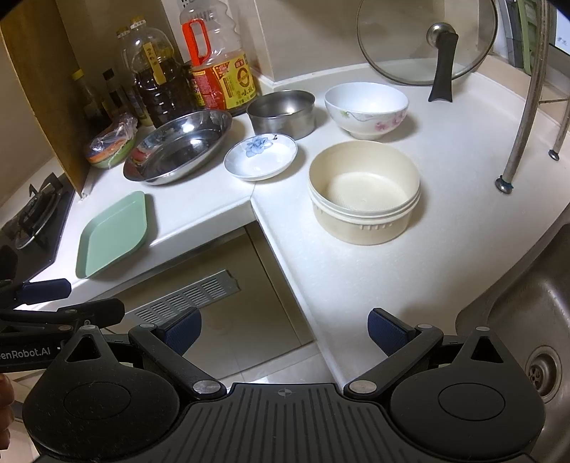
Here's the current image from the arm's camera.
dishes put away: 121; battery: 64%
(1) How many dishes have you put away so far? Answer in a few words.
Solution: 121 dishes
(2) Is the camera closer to the cream bowl seen at <363, 190> than to the blue flower seen at <258, 145>? (yes/no)
Solution: yes
(3) What distance is pixel <271, 200> from the camera at? Tell me briefly.
Solution: The camera is separated from pixel <271, 200> by 0.326 m.
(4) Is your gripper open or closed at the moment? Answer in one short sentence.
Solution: My gripper is open.
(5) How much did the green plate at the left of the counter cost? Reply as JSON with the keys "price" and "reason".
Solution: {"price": null, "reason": "The photo doesn't show what the plate cost."}
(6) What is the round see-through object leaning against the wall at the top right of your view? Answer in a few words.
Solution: A glass pot lid
